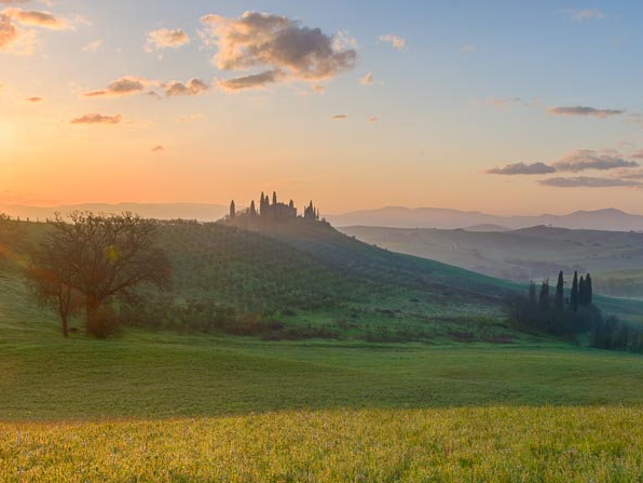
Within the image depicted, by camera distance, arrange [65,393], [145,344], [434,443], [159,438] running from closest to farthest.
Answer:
[434,443] → [159,438] → [65,393] → [145,344]

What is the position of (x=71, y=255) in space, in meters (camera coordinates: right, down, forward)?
(-25.20, 1.58, 58.60)

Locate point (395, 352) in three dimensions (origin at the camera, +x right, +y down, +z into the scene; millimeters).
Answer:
(8400, 12953, 67049)

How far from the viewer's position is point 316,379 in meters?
40.6

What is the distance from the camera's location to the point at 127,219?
61.9m

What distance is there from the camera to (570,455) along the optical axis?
27.2 feet

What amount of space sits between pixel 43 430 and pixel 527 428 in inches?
453

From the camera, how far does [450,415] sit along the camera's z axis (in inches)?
577

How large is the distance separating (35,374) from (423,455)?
1493 inches

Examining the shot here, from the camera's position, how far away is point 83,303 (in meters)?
63.5

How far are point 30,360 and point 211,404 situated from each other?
65.1ft

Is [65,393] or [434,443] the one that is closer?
[434,443]

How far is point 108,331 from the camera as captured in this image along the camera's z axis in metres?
59.7

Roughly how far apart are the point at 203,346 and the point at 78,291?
15.3 metres

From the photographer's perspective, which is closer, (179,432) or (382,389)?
(179,432)

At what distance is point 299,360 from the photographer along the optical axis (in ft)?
169

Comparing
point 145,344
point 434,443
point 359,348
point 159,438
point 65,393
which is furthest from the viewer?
point 359,348

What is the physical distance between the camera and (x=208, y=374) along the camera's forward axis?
137 feet

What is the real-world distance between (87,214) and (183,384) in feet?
109

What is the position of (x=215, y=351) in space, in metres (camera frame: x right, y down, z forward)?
(-9.11, 9.50, 49.34)

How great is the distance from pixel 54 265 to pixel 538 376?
4647cm

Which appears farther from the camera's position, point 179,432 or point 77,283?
point 77,283

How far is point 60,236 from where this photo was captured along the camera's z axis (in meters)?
62.1
